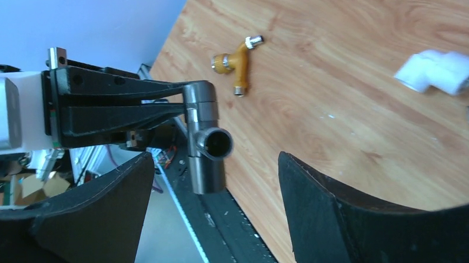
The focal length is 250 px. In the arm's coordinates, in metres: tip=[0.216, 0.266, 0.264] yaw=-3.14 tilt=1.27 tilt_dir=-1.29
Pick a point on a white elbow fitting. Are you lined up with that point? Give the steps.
White elbow fitting: at (433, 68)
Spot straight below the gripper: (214, 157)
Offset right in the picture ≈ 0.111 m
Offset up in the picture ≈ 0.103 m
Picture right, in the arm's axes = (cos(yaw), sin(yaw)) = (cos(-3.14), sin(-3.14)) = (-1.000, -0.002)
Picture up, in the arm's axes = (-sin(yaw), cos(yaw)) = (0.002, -1.000)
Move = offset right × picture right + offset up × picture up = 0.111 × (-1.000, -0.002) + 0.103 × (0.002, -1.000) = (-0.111, -0.103) m
Target = tip + move = (0.216, 0.266) + (-0.111, -0.103) = (0.105, 0.163) m
Length of the move = √((-0.111)² + (-0.103)²) = 0.151 m
Lined up (within 0.02 m)? 0.151 ≥ 0.02, so no
